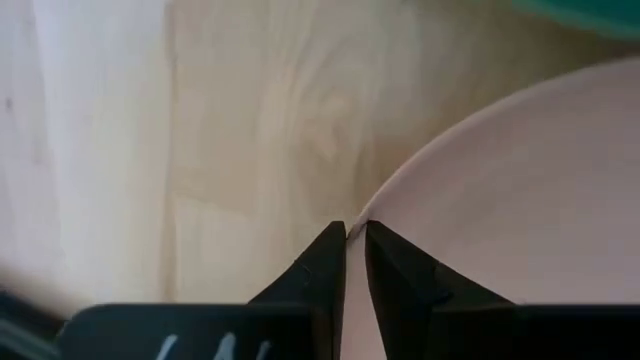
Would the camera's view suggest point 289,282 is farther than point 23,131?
No

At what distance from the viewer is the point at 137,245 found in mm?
186

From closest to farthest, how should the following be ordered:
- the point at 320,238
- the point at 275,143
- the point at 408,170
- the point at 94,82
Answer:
the point at 320,238 < the point at 408,170 < the point at 275,143 < the point at 94,82

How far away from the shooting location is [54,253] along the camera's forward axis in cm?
21.4

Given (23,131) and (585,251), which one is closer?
(585,251)

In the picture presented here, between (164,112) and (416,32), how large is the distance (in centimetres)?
12.0

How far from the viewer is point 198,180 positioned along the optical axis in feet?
0.527

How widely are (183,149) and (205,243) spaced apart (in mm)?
50

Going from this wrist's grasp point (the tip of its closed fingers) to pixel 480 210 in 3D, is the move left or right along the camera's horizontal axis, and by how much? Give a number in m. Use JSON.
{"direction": "right", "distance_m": 0.047}

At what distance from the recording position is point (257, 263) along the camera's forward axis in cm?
16.1

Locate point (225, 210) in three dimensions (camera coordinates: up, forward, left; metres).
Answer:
(-0.014, 0.160, 0.048)

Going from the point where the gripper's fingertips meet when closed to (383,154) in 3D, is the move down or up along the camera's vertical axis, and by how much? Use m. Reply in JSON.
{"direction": "up", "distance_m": 0.030}

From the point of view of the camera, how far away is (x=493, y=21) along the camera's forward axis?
106mm

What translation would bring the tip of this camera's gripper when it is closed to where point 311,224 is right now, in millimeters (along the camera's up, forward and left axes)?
(0, 37, 15)

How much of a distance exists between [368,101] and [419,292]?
0.271 feet

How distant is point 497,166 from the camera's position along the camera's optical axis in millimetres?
112

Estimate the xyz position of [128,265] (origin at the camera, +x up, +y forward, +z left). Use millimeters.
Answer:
(-50, 193, 117)

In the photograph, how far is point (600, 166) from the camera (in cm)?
10.3

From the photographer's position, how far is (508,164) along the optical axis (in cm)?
11.1

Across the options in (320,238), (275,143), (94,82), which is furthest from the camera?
(94,82)

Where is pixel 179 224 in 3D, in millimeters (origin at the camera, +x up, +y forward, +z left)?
(-22, 172, 76)

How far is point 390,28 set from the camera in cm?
11.7

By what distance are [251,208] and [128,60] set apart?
9.5cm

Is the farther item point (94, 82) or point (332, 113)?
point (94, 82)

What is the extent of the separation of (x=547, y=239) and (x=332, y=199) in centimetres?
8.0

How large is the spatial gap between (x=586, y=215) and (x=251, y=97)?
133 mm

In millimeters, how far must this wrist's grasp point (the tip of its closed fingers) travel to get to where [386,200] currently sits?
26
